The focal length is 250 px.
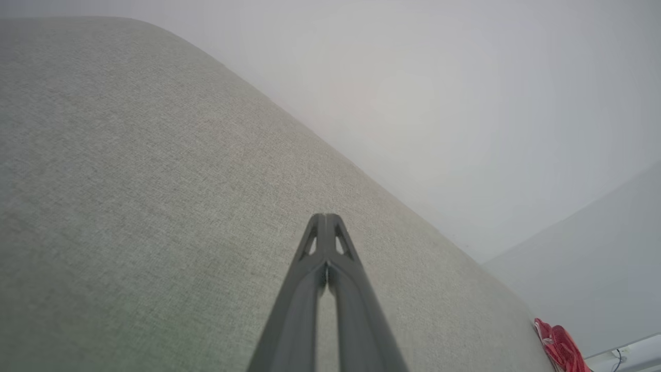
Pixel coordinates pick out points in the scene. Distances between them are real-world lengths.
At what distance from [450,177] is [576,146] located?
28.9cm

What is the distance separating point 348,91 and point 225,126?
0.341m

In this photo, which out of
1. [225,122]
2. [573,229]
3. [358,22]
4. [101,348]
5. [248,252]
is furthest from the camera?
[573,229]

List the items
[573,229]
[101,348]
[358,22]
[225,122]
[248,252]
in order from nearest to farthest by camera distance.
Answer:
1. [101,348]
2. [248,252]
3. [225,122]
4. [358,22]
5. [573,229]

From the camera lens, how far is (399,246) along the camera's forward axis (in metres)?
0.329

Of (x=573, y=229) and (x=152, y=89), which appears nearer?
(x=152, y=89)

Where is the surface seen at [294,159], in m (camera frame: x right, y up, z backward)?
(-0.045, 0.025, -0.321)

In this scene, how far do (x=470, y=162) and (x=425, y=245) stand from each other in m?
0.344

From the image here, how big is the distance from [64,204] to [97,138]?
0.064m

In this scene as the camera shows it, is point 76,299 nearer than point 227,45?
Yes

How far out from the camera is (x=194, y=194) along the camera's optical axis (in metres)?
0.201

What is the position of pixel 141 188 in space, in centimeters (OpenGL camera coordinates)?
(-13.5, -0.7, -17.9)

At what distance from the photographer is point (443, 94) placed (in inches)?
21.22

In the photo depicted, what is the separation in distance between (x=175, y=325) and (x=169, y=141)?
0.502ft

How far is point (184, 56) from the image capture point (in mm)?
358

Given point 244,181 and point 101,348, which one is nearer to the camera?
point 101,348

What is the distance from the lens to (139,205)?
0.170 meters

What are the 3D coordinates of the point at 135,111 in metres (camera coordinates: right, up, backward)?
(-0.177, 0.062, -0.224)

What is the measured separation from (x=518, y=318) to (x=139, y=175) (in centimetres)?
56.4

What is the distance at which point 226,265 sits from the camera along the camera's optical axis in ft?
0.597

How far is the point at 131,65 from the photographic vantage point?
27.3 cm

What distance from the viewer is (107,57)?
0.259m

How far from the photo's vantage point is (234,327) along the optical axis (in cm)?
16.1
